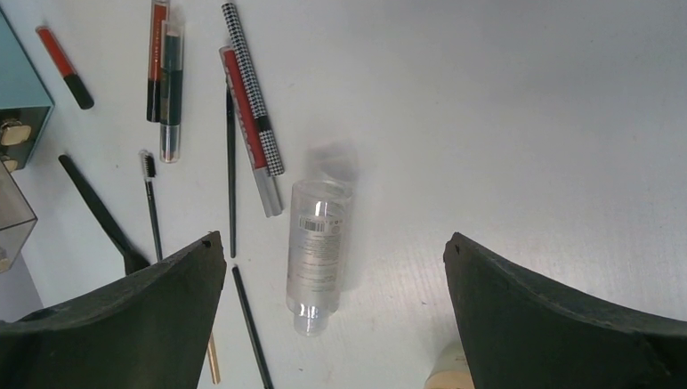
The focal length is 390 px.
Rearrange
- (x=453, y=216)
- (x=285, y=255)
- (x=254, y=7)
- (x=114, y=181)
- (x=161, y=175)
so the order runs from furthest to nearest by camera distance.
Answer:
(x=114, y=181), (x=161, y=175), (x=285, y=255), (x=254, y=7), (x=453, y=216)

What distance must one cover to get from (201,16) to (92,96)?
0.20 m

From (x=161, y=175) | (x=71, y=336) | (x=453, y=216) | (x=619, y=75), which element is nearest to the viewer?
(x=71, y=336)

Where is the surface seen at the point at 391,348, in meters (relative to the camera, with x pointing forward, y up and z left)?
(0.287, -0.115, -0.036)

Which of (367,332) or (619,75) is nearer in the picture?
(619,75)

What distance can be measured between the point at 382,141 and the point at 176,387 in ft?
0.59

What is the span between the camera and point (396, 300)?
0.894ft

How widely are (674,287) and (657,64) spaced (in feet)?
0.35

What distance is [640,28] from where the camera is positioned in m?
0.17

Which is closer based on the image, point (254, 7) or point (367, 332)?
point (254, 7)

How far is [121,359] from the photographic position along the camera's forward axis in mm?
76

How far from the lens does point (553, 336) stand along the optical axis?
0.08 m

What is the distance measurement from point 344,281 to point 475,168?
0.435 ft

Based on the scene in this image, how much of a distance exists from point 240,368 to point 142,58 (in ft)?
1.05

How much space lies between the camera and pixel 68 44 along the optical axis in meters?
0.40

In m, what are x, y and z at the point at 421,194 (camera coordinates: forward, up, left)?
(0.241, 0.000, -0.049)

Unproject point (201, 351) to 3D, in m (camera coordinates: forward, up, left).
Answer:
(0.122, -0.050, 0.046)

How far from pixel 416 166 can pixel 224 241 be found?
0.20m

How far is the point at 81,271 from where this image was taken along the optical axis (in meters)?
0.54

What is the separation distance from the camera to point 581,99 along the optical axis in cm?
18.5

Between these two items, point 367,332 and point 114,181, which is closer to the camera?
point 367,332

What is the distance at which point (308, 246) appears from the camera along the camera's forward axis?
0.25 m

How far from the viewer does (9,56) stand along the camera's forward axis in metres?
0.44
